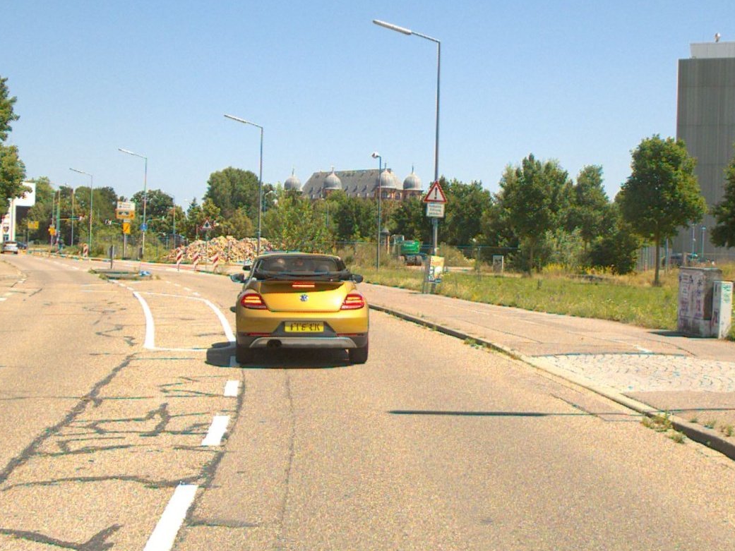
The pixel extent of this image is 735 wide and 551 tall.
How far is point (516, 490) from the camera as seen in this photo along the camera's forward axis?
7417 millimetres

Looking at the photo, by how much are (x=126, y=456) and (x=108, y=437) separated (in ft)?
2.98

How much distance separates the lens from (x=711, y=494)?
7443 millimetres

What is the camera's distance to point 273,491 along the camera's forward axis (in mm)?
7439

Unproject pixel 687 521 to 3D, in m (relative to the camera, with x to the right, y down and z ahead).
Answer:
(1.84, 1.35, 6.60)

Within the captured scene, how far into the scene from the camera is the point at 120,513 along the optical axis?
688 centimetres

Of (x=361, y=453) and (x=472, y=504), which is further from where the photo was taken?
(x=361, y=453)

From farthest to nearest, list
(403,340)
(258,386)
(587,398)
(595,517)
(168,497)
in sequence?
(403,340), (258,386), (587,398), (168,497), (595,517)

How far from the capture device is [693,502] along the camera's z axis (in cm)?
708

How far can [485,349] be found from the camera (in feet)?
58.4

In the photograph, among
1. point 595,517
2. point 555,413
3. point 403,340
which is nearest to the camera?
point 595,517

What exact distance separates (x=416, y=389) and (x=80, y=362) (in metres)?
5.26

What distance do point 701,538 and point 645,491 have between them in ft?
4.45

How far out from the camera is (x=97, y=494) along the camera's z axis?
286 inches

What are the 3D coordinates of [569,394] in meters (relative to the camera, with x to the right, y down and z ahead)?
(2.23, 1.24, 12.62)

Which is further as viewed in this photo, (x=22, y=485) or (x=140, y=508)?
(x=22, y=485)

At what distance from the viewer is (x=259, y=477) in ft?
25.7

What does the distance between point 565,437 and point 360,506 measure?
307cm

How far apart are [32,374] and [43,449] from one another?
5.46 m

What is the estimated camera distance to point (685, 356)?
53.7ft

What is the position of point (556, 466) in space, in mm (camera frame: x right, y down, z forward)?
(1376, 1323, 8321)

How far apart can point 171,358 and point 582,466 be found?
894cm

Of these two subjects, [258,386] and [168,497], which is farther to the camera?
[258,386]
